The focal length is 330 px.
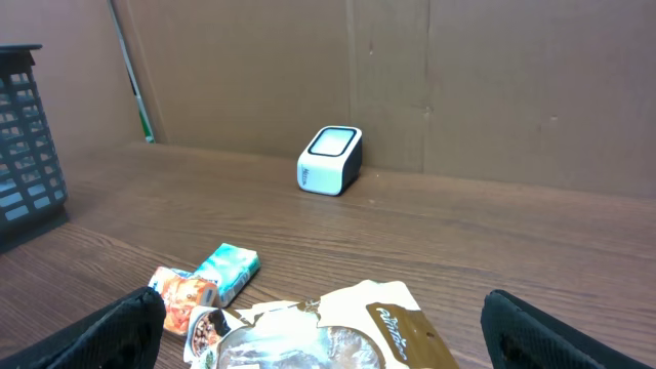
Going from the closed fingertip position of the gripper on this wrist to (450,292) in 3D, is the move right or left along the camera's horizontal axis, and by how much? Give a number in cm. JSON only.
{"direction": "right", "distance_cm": 13.3}

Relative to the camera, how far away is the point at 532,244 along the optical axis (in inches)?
16.21

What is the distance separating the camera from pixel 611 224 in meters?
0.434

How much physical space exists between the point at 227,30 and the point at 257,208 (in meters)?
0.432

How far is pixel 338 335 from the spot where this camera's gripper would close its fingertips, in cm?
20.1

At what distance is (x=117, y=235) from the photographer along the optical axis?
1.681 feet

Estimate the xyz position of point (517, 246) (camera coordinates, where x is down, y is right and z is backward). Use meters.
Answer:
(0.079, 0.238, -0.410)

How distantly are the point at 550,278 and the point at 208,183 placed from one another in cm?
58.4

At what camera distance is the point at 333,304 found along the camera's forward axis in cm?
30.7

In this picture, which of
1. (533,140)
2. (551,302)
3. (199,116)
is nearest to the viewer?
(551,302)

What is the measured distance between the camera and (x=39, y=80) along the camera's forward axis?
0.837 metres

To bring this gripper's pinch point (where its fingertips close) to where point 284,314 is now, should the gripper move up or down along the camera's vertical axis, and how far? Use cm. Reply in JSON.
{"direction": "down", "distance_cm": 8.7}

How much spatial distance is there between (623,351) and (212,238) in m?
0.466

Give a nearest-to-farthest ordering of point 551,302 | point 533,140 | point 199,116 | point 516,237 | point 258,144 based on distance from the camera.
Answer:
point 551,302 < point 516,237 < point 533,140 < point 258,144 < point 199,116

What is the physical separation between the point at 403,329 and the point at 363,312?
37 mm

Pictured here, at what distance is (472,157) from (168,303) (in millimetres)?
516

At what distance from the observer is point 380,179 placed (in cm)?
62.0

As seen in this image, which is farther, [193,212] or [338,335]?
[193,212]

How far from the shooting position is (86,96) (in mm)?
930

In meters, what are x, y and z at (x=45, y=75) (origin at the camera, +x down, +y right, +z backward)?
(-0.277, -0.717, -0.845)

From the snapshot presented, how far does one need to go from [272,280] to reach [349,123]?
1.259 ft

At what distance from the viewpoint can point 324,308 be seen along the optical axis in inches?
11.97

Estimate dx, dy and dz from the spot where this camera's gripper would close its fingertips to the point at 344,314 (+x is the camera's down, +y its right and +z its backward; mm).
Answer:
(80, 18, -197)

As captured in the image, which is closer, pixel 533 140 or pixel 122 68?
pixel 533 140

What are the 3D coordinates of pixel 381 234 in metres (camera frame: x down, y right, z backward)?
(0.070, 0.078, -0.460)

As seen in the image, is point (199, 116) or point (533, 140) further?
point (199, 116)

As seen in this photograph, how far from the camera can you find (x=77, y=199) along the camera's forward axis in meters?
0.656
